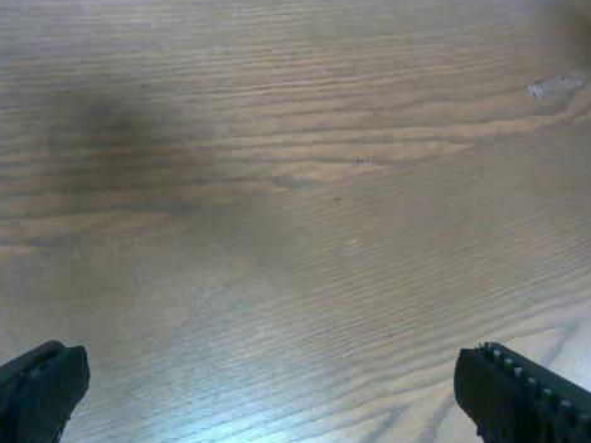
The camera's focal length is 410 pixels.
How far away from the viewer does pixel <134, 363> sit?
roughly 254 mm

How far away from the viewer does pixel <146, 392> sit?
roughly 252 mm

How far away from the viewer does pixel <408, 88> sit?
roughly 389 mm

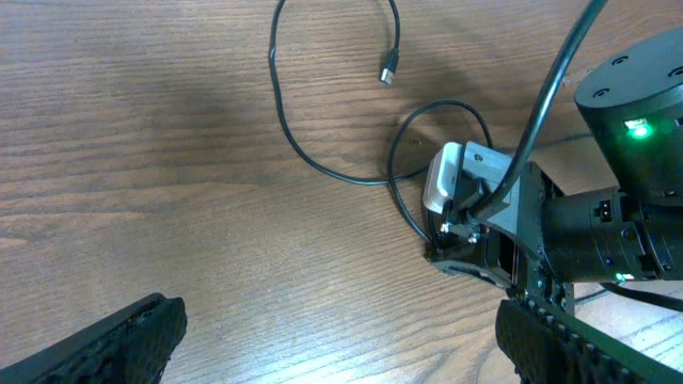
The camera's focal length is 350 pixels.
How far away from the viewer does pixel <89, 152> sit?
roughly 263 mm

How far away from the viewer does pixel <483, 159> sit?
roughly 211 mm

How far away from the viewer does pixel <73, 239> sit?
roughly 245 mm

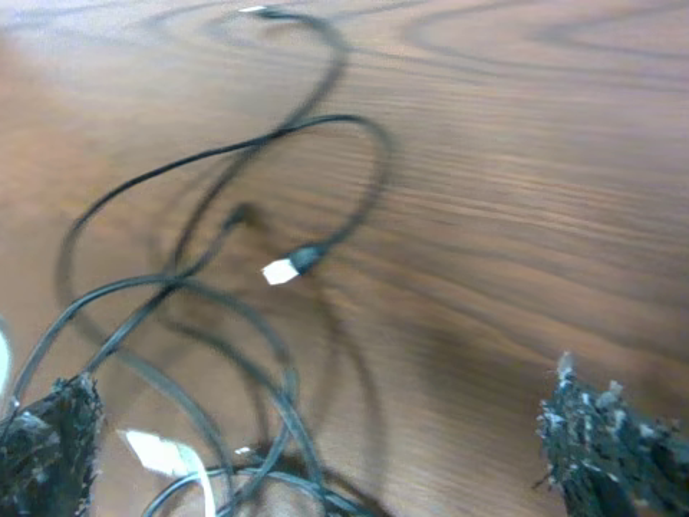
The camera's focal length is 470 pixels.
How far away from the viewer does pixel <101, 463> sit?
roughly 253 mm

How far away from the viewer does pixel <267, 224> sit?
roughly 315 mm

How far away from the viewer does pixel <236, 405> sit?
roughly 255 mm

